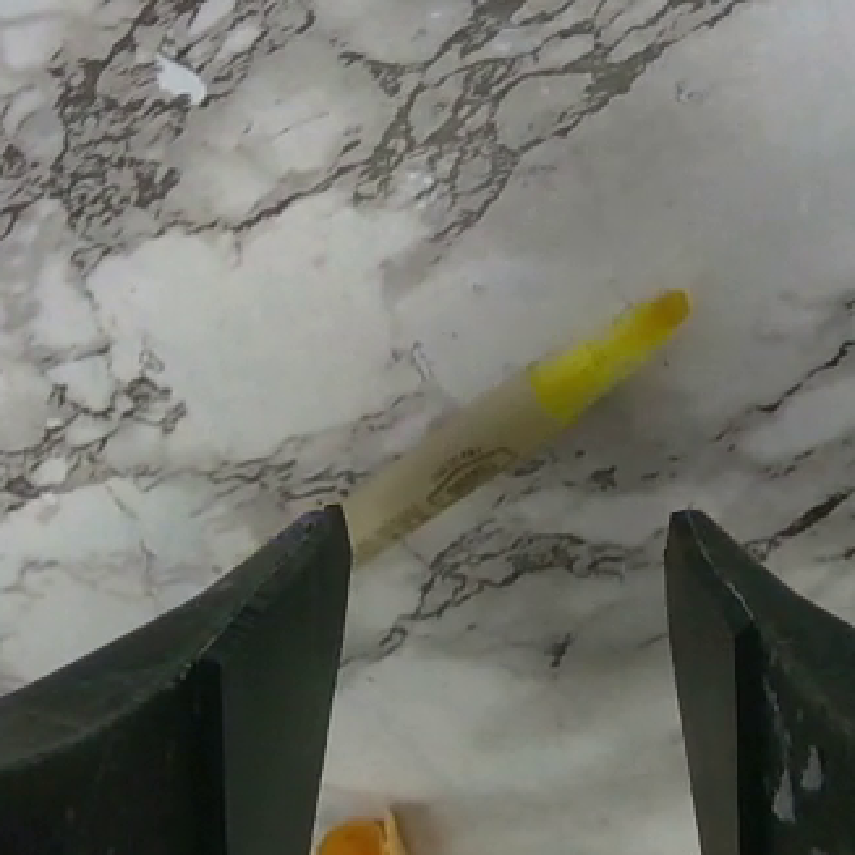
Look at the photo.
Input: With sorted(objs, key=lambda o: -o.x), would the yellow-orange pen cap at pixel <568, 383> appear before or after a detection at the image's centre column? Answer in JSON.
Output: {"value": "before"}
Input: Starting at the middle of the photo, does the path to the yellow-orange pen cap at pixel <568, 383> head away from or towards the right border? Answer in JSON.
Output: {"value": "towards"}
